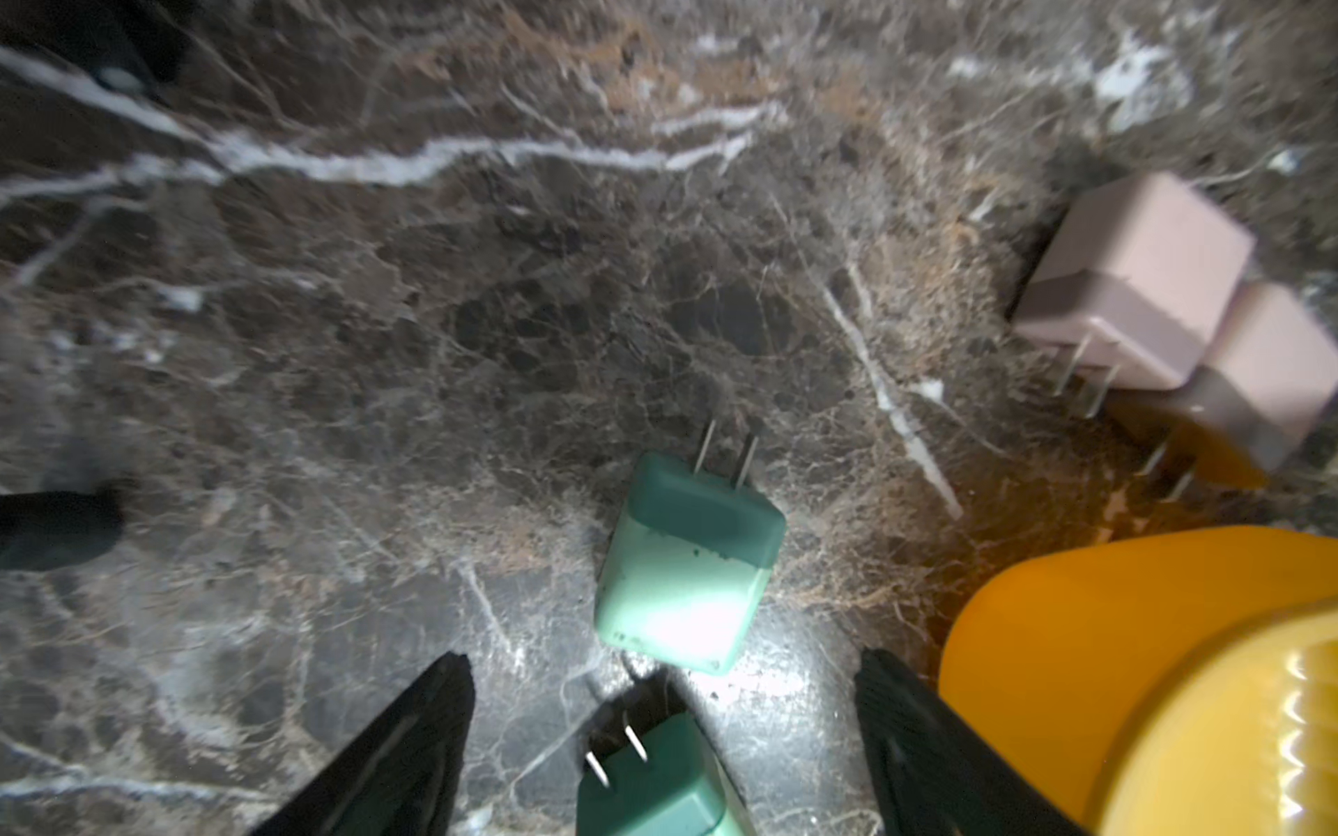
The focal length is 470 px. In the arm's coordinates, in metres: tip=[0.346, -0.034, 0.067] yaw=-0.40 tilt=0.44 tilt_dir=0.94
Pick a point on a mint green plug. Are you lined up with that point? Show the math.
Mint green plug: pixel (699, 532)
Where the gripper would land: (650, 617)
Offset right in the image ~ 0.012 m
Offset up in the image ~ 0.020 m
Image right, in the arm's axes = (cos(yaw), sin(yaw)) = (cos(-0.40), sin(-0.40)) = (0.921, -0.389)
Image up, in the arm's axes = (-sin(yaw), cos(yaw)) = (0.389, 0.921)
Move = offset right * image right + offset up * image up = 0.012 * (0.921, -0.389) + 0.020 * (0.389, 0.921) = (0.019, 0.014) m
New position = tip + move = (0.346, -0.034) + (0.019, 0.014) = (0.365, -0.020) m
Length of the move = sqrt(0.019**2 + 0.014**2) = 0.024 m
Lined up (within 0.02 m)? 0.024 >= 0.02, so no
